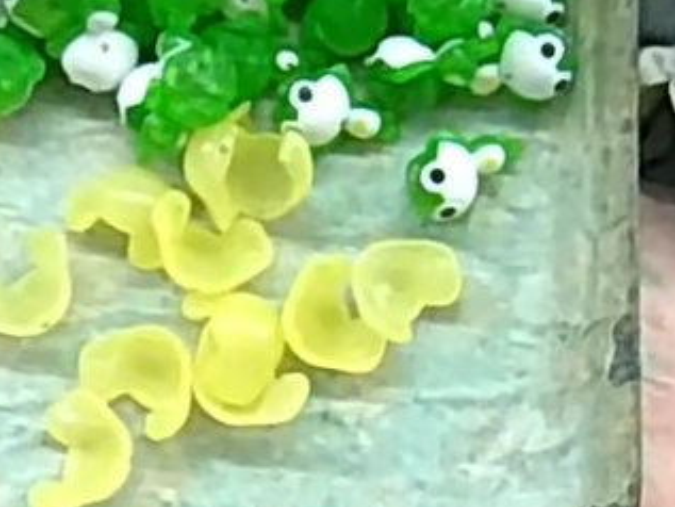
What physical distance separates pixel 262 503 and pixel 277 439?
13 mm

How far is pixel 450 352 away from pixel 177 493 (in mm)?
60

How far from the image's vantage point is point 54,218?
0.898 ft

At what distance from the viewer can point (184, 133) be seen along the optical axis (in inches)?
10.34

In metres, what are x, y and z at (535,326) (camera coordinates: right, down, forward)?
(0.040, 0.015, 0.270)

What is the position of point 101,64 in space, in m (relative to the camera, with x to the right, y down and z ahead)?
(-0.046, -0.037, 0.268)

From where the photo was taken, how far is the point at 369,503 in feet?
0.869

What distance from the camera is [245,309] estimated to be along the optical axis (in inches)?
10.34

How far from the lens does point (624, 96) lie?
0.265 metres

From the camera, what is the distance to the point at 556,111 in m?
0.279

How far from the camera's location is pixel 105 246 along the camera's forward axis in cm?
27.1

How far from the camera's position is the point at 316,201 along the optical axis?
0.277 m

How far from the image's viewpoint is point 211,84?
254 millimetres

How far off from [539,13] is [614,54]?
17 millimetres

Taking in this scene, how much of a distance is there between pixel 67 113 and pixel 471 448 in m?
0.106

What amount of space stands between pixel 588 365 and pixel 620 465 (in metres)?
0.020

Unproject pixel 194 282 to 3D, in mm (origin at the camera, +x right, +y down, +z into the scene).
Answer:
(-28, 6, 265)
